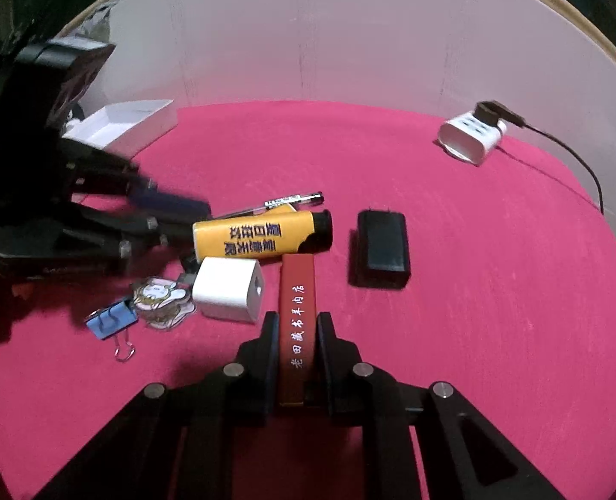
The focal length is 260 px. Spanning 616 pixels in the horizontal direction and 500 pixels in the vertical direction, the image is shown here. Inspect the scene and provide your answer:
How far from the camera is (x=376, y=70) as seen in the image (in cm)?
28.8

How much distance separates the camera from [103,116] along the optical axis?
350 mm

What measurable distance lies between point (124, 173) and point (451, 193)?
25.2 centimetres

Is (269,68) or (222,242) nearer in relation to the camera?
(222,242)

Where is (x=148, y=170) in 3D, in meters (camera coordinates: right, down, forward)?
(-0.178, -0.090, 0.247)

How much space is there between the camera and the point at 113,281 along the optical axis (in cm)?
15.3

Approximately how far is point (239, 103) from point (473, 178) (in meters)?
0.347

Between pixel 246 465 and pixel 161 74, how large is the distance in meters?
0.516

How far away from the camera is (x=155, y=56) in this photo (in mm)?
296

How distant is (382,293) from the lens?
144 mm

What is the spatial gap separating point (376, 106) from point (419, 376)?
34.7cm

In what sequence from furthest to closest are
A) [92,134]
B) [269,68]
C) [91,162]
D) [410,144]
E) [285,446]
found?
[92,134], [269,68], [410,144], [91,162], [285,446]

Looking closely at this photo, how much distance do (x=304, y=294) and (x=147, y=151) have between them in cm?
30.2

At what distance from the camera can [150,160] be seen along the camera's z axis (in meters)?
0.262

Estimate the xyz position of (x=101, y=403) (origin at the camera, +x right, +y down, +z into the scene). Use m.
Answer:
(-0.121, 0.091, 0.099)

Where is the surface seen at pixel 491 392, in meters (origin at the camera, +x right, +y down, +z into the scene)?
(0.099, 0.075, 0.099)

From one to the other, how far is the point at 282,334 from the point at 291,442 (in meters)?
0.053

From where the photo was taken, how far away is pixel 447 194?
0.652 ft

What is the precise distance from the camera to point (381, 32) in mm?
243

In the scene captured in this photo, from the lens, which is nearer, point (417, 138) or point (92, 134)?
point (417, 138)

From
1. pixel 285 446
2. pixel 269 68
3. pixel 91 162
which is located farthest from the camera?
pixel 269 68

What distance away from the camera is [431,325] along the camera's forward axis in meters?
0.129
